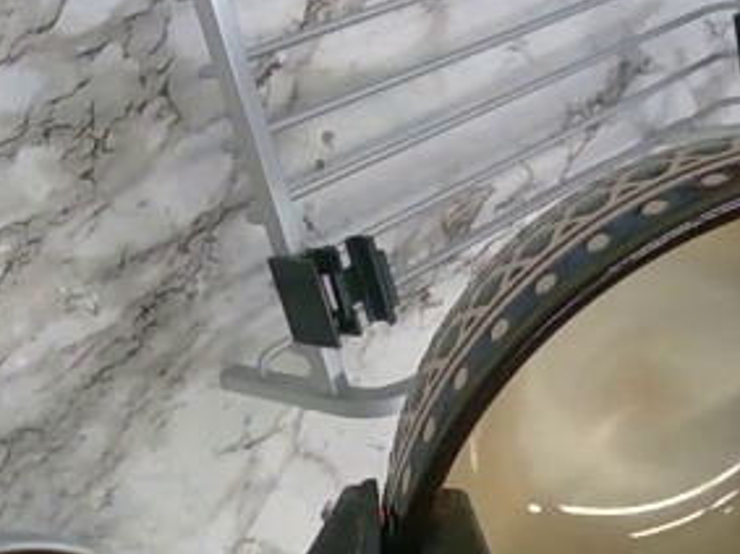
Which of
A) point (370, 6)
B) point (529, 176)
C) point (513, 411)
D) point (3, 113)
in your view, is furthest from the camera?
point (529, 176)

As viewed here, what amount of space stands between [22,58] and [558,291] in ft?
0.874

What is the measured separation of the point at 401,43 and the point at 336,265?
0.155 metres

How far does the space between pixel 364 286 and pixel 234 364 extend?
92 millimetres

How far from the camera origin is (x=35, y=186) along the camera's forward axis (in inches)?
13.54

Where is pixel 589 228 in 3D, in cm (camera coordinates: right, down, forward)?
(2.7, -0.6, 12.5)

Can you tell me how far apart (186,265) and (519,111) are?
19.4 centimetres

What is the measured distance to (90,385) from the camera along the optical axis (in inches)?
14.17

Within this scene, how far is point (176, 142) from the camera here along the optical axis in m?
0.377

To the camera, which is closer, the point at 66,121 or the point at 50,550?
the point at 50,550

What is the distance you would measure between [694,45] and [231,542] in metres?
0.389

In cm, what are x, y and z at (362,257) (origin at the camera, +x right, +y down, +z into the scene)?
(-0.2, -0.6, 32.9)

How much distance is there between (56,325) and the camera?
0.350 metres

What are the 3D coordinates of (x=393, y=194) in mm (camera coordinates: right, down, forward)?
(11, -35, 446)

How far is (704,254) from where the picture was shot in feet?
0.512

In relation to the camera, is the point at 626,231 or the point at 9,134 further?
the point at 9,134

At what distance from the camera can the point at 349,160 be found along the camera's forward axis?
1.410 ft

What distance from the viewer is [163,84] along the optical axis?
0.373m

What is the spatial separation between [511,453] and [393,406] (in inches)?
6.60

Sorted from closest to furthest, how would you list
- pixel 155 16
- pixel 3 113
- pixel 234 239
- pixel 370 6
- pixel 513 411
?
pixel 513 411 → pixel 3 113 → pixel 155 16 → pixel 234 239 → pixel 370 6

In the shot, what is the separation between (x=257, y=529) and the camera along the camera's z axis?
1.343 ft

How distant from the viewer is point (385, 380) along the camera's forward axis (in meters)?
0.450

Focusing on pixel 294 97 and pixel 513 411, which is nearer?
pixel 513 411
